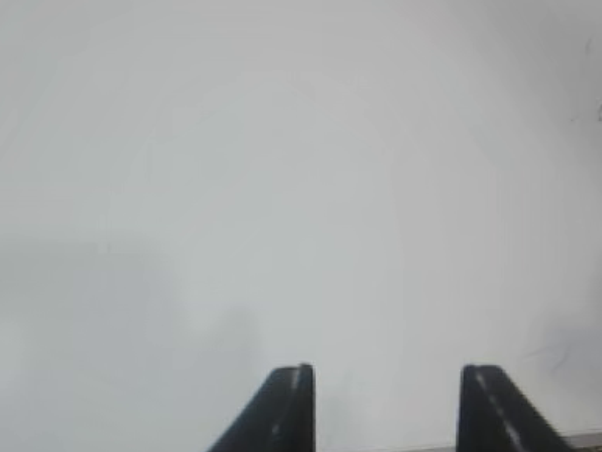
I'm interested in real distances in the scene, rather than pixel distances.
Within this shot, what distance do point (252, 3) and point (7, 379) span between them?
24.9 cm

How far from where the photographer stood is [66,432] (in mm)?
306

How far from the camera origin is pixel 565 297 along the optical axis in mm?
304

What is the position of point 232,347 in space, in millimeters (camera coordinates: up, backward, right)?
(-49, -316, -28)

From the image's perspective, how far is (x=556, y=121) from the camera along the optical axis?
361 mm

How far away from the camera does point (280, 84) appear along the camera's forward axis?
0.408 m

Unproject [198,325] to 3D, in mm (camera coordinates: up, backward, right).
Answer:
(-42, -326, -43)

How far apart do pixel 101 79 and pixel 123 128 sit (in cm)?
4.3

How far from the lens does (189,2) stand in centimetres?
46.3

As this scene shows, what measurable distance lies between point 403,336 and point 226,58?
7.93 inches

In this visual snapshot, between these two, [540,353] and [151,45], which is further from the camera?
[151,45]

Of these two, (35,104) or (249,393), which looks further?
(35,104)

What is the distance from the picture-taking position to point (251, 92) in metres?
0.407

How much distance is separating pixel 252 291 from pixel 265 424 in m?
0.235

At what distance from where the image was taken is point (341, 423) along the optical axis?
0.289 meters

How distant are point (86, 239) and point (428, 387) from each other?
173 mm

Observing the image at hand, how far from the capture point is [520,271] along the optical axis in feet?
1.031

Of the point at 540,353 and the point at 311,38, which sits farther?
the point at 311,38

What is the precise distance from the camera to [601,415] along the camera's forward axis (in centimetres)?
27.3

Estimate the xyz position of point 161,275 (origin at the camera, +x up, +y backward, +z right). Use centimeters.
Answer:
(-2.2, -34.4, -6.1)
